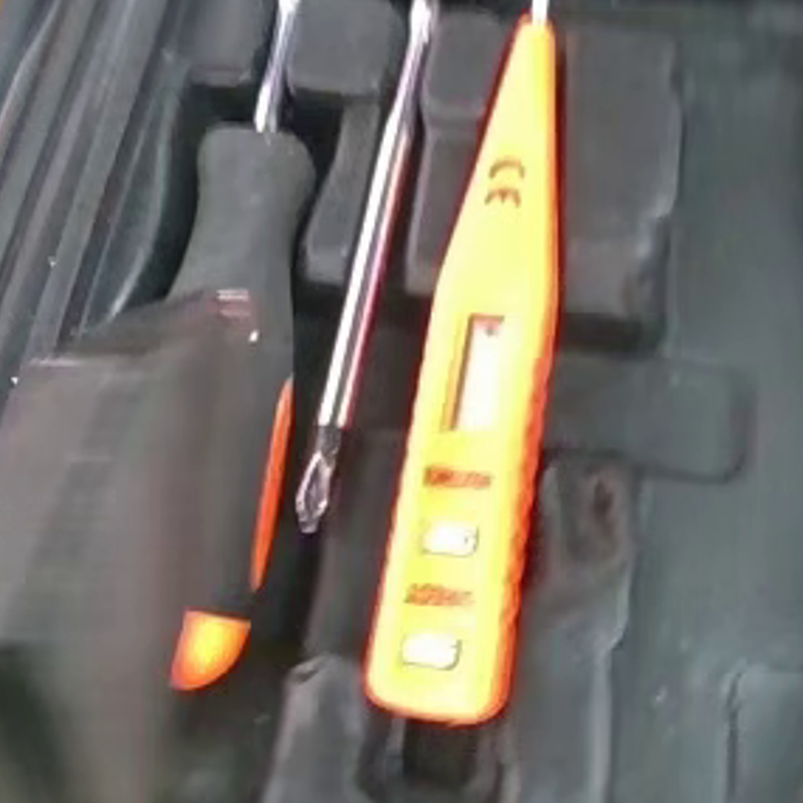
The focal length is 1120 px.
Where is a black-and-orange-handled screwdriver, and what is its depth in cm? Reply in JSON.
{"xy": [449, 604], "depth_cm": 14.3}
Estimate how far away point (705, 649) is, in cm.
15.9
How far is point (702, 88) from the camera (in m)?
0.200
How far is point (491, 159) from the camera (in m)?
0.172
